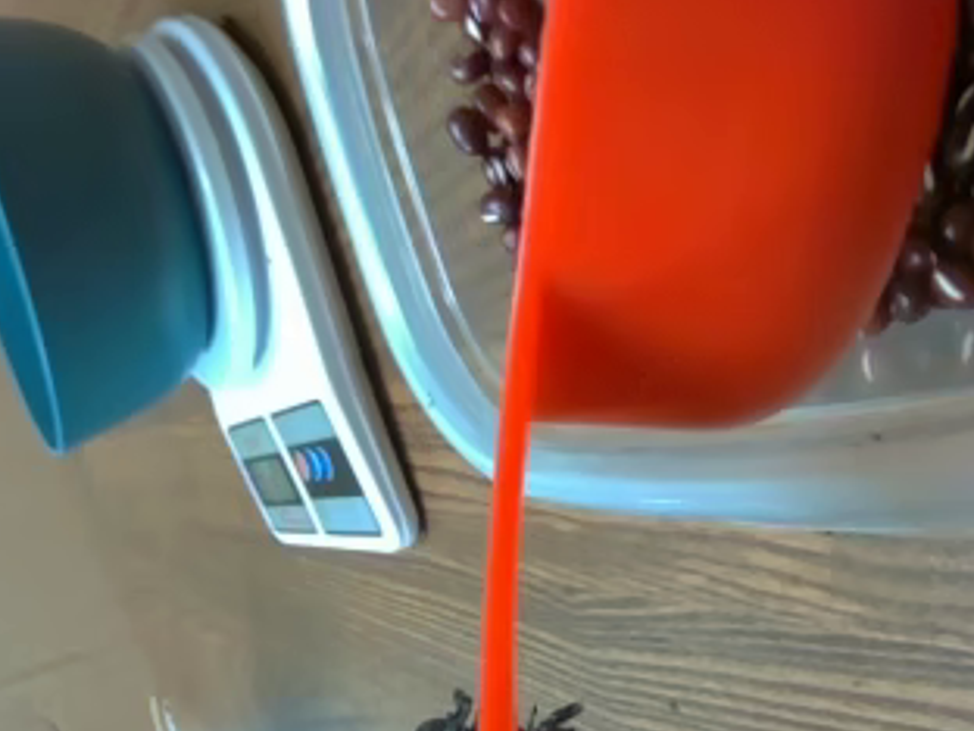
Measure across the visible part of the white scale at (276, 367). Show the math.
Real size ≈ 21.1 cm
Edge pixels: (163, 23), (340, 547)
Size in pixels = √((340 - 163)² + (547 - 23)²) = 553 px
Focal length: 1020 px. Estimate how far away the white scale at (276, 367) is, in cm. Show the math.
Distance = focal length × real size / size in pixels = 1020 × 21.1 / 553 = 38.9 cm
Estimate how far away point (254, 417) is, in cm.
43.8
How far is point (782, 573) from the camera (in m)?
0.220
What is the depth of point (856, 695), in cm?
21.1
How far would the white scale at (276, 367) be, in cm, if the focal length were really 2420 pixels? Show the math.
Distance = focal length × real size / size in pixels = 2420 × 21.1 / 553 = 92.3 cm
